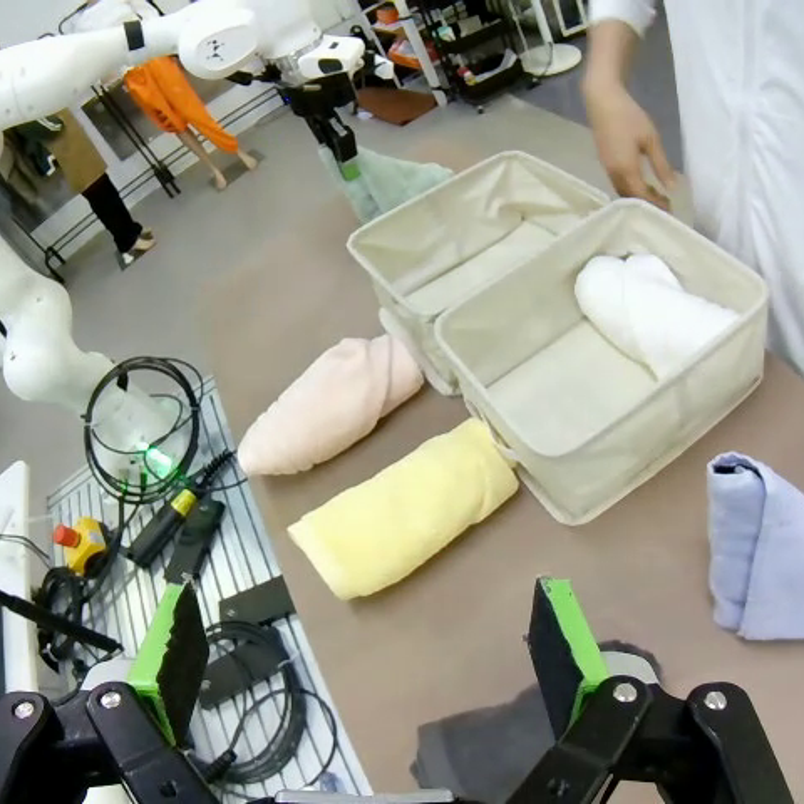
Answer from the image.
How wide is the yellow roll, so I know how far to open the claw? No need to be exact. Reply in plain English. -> Probably around 96 mm.
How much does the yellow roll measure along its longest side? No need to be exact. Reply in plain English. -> 208 mm or so.
